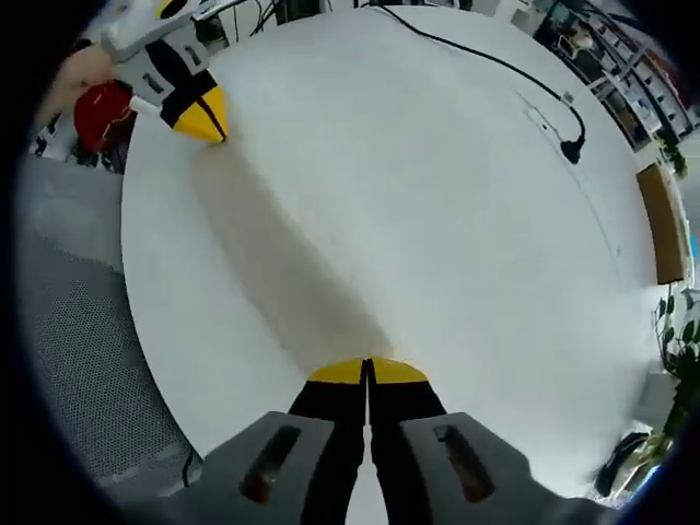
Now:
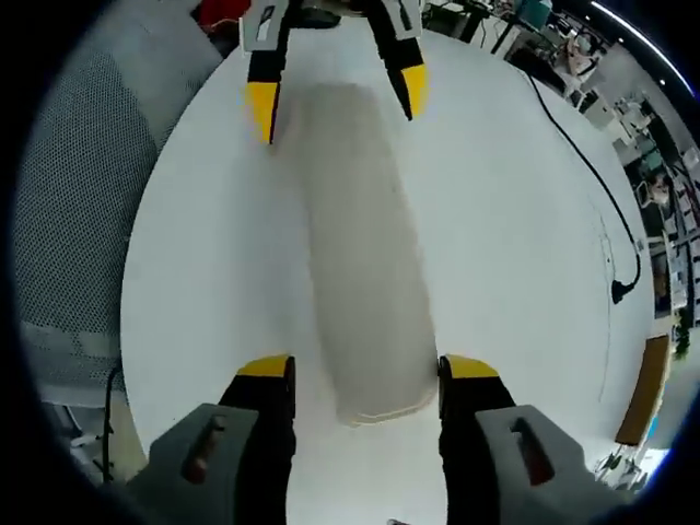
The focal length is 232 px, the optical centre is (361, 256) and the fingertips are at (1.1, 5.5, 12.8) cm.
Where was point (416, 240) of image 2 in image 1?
[314, 246]
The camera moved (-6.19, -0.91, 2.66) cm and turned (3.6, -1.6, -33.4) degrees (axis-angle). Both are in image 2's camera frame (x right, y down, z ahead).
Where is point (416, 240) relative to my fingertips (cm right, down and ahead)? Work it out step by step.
In image 1: (314, 246)
Lens distortion: small
Corrected for the turn = (314, 246) rotated by (-3.6, 1.6, 33.4) degrees = (330, 238)
Disparity in x = 330 - 416 = -86 px
Pixels from centre = 330 - 361 = -31 px
Depth = (focal length * move right - pixels from centre * move ahead) / disparity = (232 * (-6.19) - (-31) * 2.66) / (-86) = (-1436.08 - (-82.46)) / (-86) = -1353.62 / (-86) = 15.7 cm
Right of the camera = (x - centre x) * depth / focal length = (416 - 361) * 15.7 / 232 = 3.7 cm
Down from the camera = (y - centre y) * depth / focal length = (240 - 256) * 15.7 / 232 = -1.1 cm
From the fingertips = (right, down, depth) - fingertips = (3.7, -1.1, 15.7) - (1.1, 5.5, 12.8) = (2.6, -6.6, 2.9) cm
Between the fingers? no
